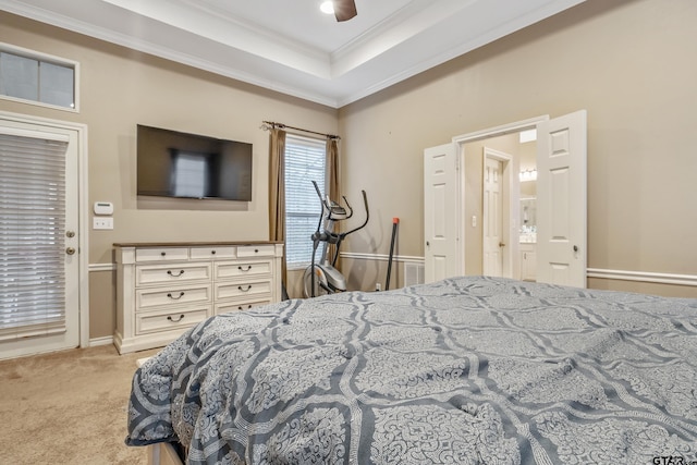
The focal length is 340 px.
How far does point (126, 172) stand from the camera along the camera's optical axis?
3.42m

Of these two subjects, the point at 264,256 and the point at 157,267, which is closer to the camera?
the point at 157,267

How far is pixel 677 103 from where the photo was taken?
2.40 metres

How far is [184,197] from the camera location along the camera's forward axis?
372 cm

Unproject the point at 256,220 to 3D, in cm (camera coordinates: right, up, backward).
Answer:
(-118, 15, -431)

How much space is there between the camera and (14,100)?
2.90 meters

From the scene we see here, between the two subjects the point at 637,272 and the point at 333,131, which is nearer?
the point at 637,272

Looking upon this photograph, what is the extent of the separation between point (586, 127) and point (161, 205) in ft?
13.4

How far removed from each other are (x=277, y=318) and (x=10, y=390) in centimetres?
247

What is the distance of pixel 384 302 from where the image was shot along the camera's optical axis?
5.08 feet

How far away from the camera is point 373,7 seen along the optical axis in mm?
3354

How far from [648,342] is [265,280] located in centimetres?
341

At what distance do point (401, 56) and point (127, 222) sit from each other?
11.2 ft

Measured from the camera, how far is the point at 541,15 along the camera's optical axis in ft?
9.94

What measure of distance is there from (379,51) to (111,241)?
11.3 feet

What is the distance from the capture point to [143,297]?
122 inches

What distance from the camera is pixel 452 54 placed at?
3684 mm

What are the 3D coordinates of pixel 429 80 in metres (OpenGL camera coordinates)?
(0.96, 1.81, -3.98)

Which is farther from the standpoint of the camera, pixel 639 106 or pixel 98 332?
pixel 98 332

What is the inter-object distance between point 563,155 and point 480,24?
4.92 ft

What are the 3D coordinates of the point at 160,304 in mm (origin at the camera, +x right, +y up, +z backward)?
(-1778, -680, -3182)

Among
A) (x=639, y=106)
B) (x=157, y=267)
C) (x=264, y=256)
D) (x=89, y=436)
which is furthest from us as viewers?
(x=264, y=256)

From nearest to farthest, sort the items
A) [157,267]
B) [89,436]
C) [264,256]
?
1. [89,436]
2. [157,267]
3. [264,256]
